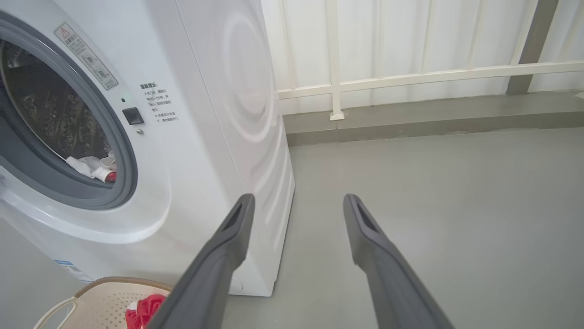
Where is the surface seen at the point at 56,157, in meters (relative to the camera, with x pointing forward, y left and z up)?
(0.479, 0.523, 0.057)

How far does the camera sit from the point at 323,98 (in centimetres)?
125.2

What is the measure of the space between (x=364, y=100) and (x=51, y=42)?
1274mm

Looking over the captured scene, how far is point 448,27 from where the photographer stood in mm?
942

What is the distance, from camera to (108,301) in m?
0.52

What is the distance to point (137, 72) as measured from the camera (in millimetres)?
245

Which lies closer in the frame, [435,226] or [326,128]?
[435,226]

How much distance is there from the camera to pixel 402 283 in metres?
0.07

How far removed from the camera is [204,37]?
0.963 ft

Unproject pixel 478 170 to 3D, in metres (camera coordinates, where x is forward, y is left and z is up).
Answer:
(0.808, -0.693, 0.048)

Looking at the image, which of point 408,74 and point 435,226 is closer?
point 435,226

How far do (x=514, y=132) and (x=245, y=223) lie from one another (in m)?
1.36

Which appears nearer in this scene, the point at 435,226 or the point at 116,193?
the point at 116,193

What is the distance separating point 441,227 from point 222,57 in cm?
69.5

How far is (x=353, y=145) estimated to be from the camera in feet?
3.67

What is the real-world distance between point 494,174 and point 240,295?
3.067 feet

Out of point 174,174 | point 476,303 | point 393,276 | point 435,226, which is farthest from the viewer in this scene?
point 435,226

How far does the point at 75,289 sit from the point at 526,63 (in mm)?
1954

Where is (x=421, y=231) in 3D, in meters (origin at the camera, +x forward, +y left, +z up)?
(0.640, -0.377, -0.140)

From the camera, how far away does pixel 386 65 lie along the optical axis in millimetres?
1080

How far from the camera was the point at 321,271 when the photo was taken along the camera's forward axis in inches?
23.38

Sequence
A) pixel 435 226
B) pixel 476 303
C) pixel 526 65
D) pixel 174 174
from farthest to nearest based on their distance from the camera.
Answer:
pixel 526 65
pixel 435 226
pixel 476 303
pixel 174 174

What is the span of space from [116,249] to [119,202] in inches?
5.78
